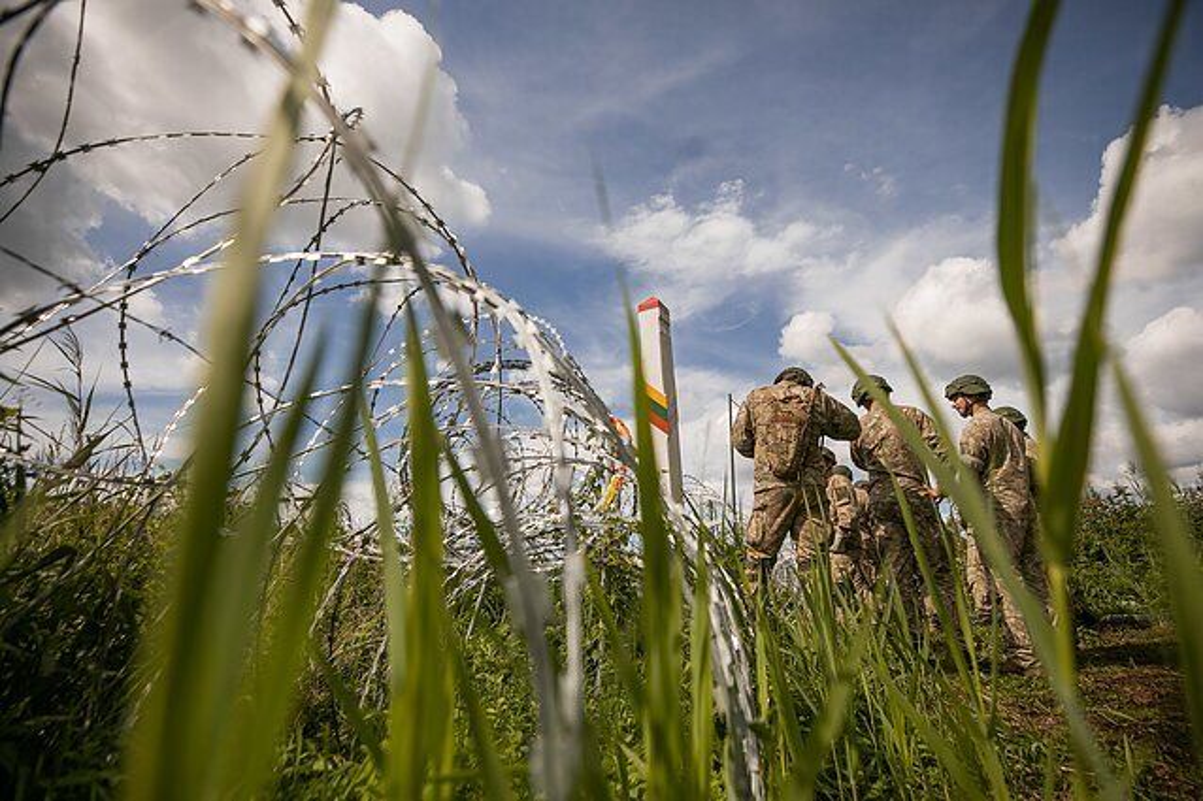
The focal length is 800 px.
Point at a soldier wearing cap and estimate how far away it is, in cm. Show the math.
Location: (1002, 496)
Endpoints: (975, 375), (1032, 666)
Size in pixels = √((1032 - 975)² + (666 - 375)²) = 297 px
Physical size ≈ 177.5 cm
Distance = focal length · physical size / size in pixels = 800 · 177.5 / 297 = 478.1 cm
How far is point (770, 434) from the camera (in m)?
5.200
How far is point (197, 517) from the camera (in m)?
0.914
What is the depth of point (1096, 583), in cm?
605.7
